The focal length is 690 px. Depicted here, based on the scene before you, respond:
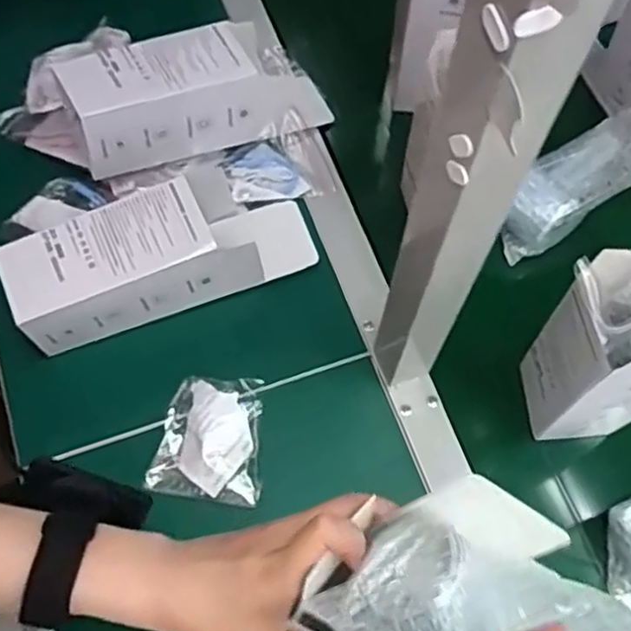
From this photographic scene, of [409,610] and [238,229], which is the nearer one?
[409,610]

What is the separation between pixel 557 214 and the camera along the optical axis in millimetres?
615

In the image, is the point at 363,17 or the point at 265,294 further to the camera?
the point at 363,17

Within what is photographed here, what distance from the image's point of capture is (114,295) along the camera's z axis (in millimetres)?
561

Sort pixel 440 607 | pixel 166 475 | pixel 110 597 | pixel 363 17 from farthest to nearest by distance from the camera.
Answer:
pixel 363 17 → pixel 166 475 → pixel 110 597 → pixel 440 607

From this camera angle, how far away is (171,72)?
608 millimetres

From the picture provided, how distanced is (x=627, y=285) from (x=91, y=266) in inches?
15.81

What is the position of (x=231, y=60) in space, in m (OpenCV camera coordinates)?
(-0.075, -0.231, 0.637)

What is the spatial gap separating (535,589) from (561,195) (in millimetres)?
418

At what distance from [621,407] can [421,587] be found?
27.7 cm

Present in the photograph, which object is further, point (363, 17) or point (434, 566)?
point (363, 17)

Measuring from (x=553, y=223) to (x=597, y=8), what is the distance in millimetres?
397

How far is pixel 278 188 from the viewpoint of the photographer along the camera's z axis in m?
0.676

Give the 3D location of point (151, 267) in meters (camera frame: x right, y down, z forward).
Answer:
(-0.129, -0.038, 0.558)

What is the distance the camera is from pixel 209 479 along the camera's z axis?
55.1cm

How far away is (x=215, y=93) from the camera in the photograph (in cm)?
62.6

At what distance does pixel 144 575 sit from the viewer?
35.8 centimetres

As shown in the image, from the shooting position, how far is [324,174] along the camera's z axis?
2.254ft

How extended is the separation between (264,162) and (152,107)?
0.122 m

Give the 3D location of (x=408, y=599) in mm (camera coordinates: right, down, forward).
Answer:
(44, 132, 315)

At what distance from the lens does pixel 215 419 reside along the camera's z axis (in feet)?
1.866

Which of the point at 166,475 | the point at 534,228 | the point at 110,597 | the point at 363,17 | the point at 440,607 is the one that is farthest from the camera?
the point at 363,17

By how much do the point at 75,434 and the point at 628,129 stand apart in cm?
58.1
